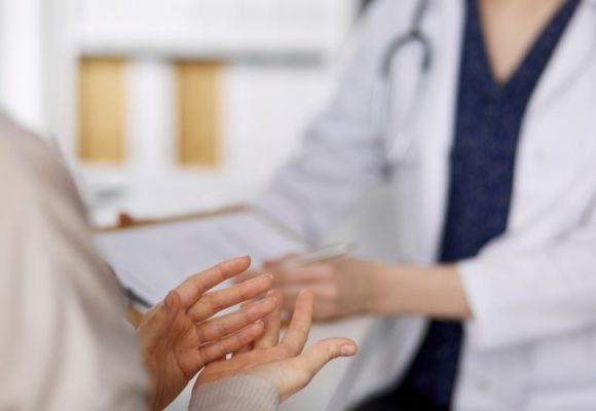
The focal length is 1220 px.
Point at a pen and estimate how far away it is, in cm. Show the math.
Position in the image: (320, 255)
Endpoints: (282, 264), (352, 246)
Size in pixels = √((352 - 282)² + (264 - 246)²) = 72 px
Real size ≈ 9.7 cm
Distance from the camera = focal length · real size / size in pixels = 1220 · 9.7 / 72 = 164.4 cm
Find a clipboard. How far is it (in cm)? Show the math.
Position in the image: (190, 248)
Endpoints: (106, 260), (299, 235)
Size in pixels = √((299 - 106)² + (260 - 235)²) = 195 px
Real size ≈ 23.2 cm
Distance from the camera = focal length · real size / size in pixels = 1220 · 23.2 / 195 = 145.1 cm
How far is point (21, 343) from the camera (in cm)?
87.9
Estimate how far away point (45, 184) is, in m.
0.891
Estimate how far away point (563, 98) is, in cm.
174.8
